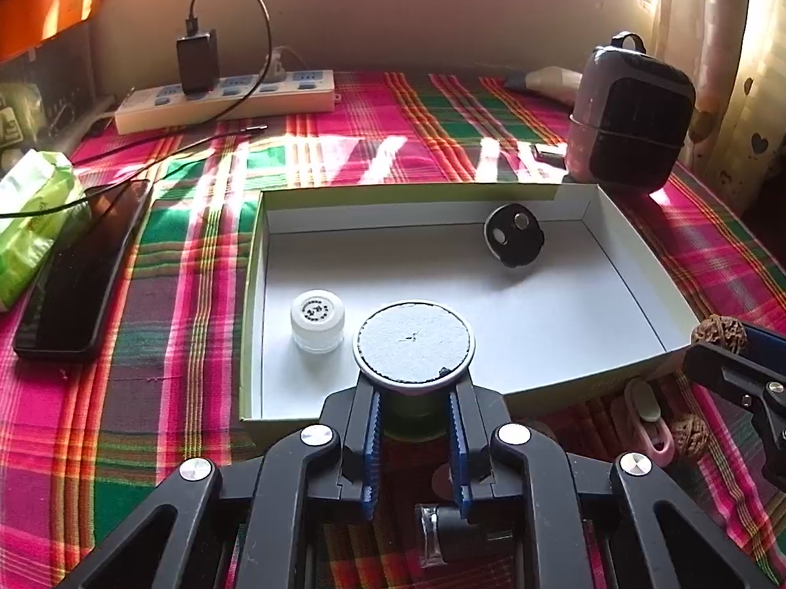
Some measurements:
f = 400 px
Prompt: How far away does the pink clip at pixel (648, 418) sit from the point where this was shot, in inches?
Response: I'd say 6.2in.

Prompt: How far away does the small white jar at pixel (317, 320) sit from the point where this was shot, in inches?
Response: I'd say 7.2in.

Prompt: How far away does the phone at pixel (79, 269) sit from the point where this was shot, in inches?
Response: I'd say 7.8in.

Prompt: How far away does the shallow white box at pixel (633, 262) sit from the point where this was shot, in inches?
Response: I'd say 9.6in.

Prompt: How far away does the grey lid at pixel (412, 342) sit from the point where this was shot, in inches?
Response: I'd say 4.2in.

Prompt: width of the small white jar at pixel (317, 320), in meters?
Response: It measures about 0.026m.

